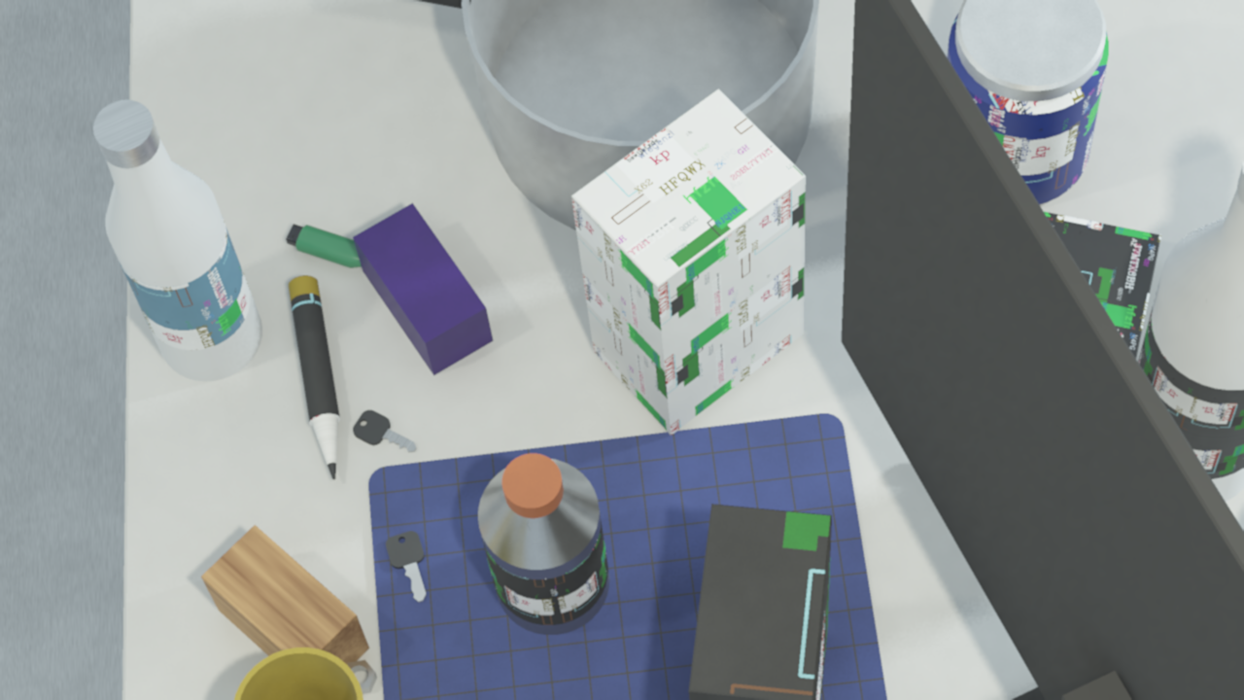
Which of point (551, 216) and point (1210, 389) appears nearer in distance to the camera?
point (1210, 389)

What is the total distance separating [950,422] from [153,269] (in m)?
0.45

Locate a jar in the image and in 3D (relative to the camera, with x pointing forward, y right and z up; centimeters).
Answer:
(1035, 82), at (145.5, 22.2, 14.4)

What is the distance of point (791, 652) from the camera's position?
1.28 m

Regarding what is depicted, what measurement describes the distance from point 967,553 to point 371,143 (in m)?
0.49

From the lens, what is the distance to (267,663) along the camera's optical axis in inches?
53.68

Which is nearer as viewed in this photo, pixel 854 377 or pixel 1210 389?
pixel 1210 389

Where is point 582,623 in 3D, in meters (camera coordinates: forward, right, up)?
(1.461, -0.021, -0.148)

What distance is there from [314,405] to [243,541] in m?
0.10

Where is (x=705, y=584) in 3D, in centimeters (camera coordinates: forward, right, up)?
(129.8, 4.0, -11.2)

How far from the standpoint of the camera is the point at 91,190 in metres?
2.48

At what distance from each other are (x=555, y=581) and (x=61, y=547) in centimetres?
103.0

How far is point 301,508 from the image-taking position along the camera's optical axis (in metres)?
1.51

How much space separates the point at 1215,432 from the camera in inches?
54.66

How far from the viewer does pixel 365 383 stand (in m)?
1.54

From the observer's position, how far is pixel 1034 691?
1.42 meters

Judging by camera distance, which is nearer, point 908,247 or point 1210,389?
point 908,247

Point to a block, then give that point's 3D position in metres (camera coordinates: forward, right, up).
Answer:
(423,289), at (1.518, -0.111, 0.034)

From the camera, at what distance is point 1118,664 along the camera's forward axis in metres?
1.14
